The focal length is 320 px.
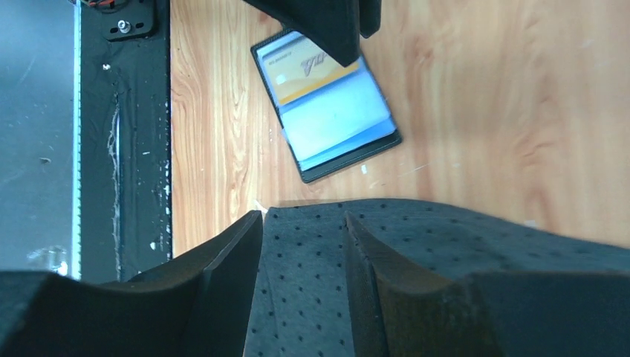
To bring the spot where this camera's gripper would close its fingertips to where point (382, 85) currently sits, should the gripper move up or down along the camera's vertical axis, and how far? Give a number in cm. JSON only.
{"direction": "up", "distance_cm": 10.9}

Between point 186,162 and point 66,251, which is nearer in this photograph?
point 186,162

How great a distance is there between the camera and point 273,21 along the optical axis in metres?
0.342

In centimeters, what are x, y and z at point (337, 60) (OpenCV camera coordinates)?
(1.4, -6.5, 18.0)

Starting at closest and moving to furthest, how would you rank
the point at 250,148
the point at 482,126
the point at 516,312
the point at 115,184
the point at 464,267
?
the point at 516,312 < the point at 464,267 < the point at 482,126 < the point at 250,148 < the point at 115,184

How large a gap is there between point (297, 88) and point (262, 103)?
4.5cm

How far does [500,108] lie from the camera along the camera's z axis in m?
0.288

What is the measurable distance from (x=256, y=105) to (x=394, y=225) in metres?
0.185

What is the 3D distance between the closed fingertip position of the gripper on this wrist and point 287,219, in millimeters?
152

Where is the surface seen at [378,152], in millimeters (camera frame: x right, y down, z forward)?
(63, -23, 307)

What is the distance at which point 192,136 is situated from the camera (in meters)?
0.353

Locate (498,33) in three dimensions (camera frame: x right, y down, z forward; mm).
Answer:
(172, -133, 292)

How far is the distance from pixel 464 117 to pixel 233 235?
26.0 centimetres

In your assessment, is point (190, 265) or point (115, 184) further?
point (115, 184)

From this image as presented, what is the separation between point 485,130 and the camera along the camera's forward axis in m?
0.289

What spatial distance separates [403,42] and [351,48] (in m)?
0.168

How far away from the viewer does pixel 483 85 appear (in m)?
0.292

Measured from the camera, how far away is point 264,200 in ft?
1.083

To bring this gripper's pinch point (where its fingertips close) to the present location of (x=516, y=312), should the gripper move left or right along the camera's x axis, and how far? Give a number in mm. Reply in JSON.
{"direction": "right", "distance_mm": 26}

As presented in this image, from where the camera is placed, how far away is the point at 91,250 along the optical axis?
367mm

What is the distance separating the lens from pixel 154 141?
36.2 cm

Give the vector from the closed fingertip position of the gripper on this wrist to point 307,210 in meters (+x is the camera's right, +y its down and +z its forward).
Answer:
(0.001, 0.011, 0.149)

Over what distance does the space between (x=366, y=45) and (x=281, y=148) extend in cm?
13.4

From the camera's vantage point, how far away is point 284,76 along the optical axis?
0.320 meters

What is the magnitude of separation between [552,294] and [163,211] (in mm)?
375

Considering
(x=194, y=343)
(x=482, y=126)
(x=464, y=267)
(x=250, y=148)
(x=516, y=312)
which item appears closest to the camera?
(x=516, y=312)
